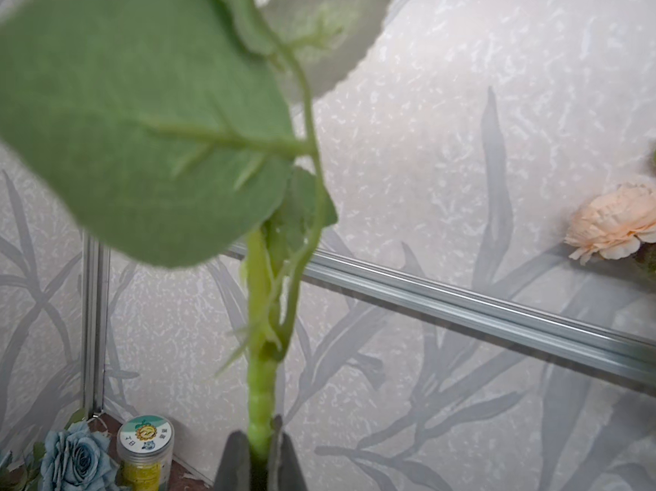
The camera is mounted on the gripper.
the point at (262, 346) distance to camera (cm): 8.4
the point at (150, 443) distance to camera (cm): 52.9
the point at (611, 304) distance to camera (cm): 42.3
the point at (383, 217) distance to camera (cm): 48.0
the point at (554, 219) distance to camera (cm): 42.6
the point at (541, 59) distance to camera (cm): 40.6
